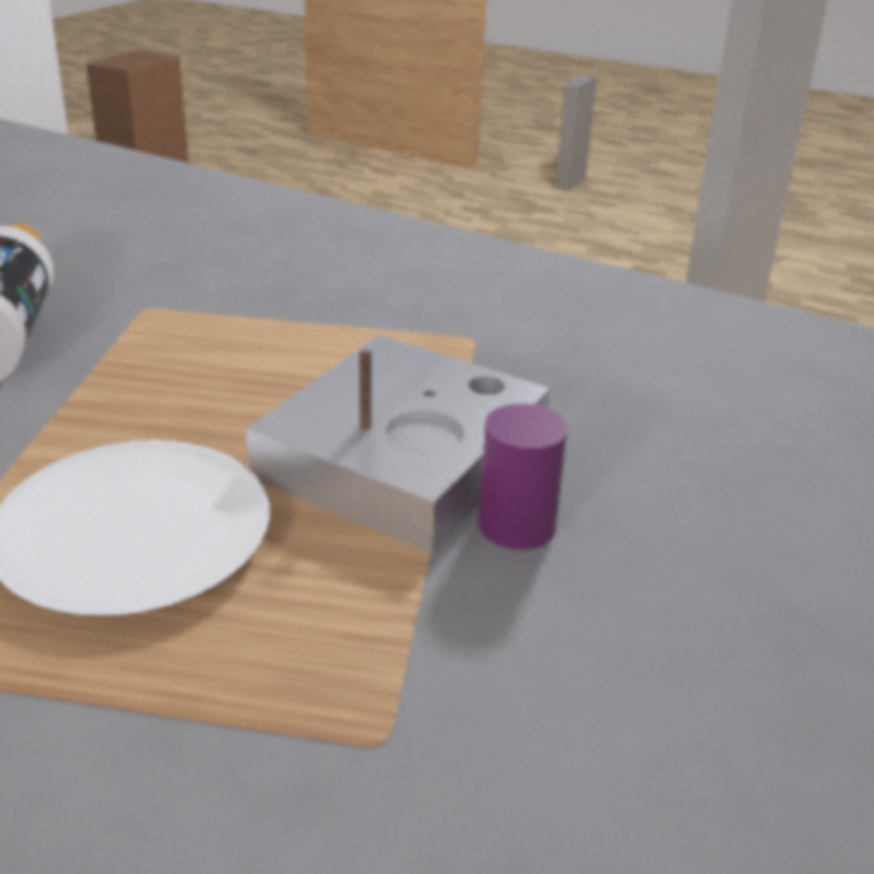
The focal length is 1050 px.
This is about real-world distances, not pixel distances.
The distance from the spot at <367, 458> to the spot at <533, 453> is 0.09 m.
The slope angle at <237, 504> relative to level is 20°.
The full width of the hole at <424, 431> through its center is 0.04 m.
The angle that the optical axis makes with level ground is 33°.
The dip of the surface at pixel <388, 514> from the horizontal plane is 90°.
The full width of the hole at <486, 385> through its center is 0.02 m.
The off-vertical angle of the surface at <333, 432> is 90°.
